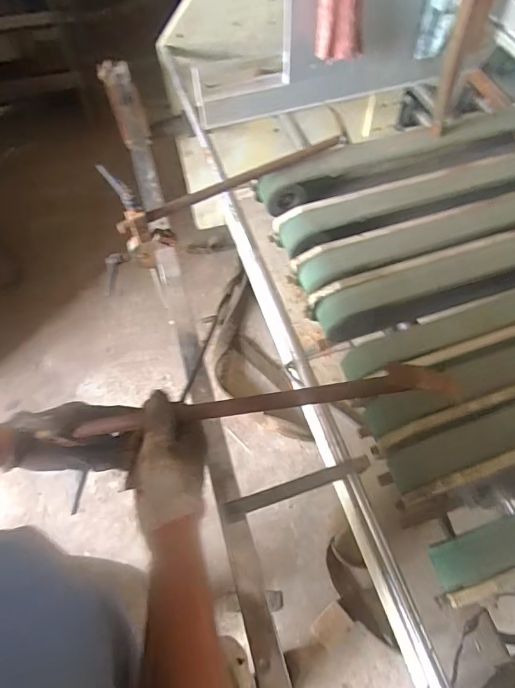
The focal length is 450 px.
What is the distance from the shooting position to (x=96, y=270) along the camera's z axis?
6.601 ft

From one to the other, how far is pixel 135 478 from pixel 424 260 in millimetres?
482

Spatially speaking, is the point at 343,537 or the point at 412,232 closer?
the point at 412,232

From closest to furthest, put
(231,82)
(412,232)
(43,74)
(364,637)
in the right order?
(412,232), (231,82), (364,637), (43,74)

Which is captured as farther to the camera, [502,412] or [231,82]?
[231,82]

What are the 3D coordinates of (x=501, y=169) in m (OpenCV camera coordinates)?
(0.406, -0.290, 0.722)

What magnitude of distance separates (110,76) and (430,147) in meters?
0.70

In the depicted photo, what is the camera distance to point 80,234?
2177 mm

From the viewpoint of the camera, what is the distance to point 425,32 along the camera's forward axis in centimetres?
77.1

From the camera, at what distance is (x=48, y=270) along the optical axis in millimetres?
2168

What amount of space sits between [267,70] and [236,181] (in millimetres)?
228

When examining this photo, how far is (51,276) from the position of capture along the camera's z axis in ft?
6.87

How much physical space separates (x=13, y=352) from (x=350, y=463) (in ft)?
5.34

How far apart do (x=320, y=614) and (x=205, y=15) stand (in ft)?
4.90

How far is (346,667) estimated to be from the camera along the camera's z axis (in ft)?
3.65

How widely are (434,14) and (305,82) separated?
24.1 cm

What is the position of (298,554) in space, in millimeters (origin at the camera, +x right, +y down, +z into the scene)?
(123, 598, 1289)

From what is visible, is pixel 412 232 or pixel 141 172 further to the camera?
pixel 141 172

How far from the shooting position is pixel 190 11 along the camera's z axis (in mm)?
1006

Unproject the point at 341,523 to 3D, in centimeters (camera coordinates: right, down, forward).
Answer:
(24.1, 50.1, 125.7)

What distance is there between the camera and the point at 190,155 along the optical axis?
1290 mm

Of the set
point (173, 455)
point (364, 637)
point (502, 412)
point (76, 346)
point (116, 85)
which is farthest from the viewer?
point (76, 346)

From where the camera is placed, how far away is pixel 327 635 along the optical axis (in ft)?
3.83
